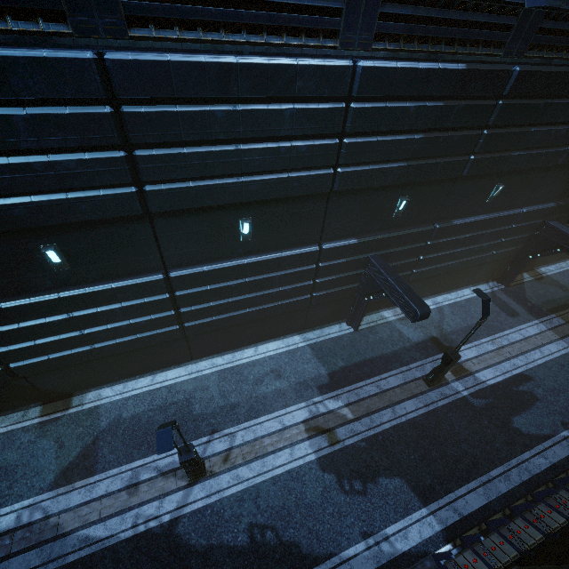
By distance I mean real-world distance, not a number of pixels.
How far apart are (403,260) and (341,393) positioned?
23.8 ft

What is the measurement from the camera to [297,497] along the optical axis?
10.4 meters

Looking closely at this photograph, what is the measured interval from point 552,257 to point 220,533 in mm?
27153

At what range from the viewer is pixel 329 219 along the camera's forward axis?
36.1 feet

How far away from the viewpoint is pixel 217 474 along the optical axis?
10.8 metres

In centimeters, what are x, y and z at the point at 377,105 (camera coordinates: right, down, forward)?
(275, -530, 841)

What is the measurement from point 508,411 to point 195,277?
15300 mm

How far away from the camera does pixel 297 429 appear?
12078mm

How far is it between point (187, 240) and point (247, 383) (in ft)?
24.5

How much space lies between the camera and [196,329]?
12250 mm

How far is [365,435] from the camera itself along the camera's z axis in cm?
1212

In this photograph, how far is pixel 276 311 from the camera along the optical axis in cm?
1340

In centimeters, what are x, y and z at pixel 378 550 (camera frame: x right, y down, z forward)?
(314, 891, 952)

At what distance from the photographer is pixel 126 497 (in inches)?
397

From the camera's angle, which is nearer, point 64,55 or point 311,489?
point 64,55

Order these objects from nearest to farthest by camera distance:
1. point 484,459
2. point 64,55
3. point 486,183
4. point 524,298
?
point 64,55
point 484,459
point 486,183
point 524,298

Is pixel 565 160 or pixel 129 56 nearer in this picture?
pixel 129 56

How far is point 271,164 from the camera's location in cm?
847

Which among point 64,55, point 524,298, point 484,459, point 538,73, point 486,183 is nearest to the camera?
point 64,55

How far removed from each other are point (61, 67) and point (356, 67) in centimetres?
680

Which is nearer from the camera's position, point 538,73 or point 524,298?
point 538,73

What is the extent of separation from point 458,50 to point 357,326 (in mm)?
11897

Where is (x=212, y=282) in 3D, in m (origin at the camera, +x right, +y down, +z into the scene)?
(-2.71, -0.08, 10.78)
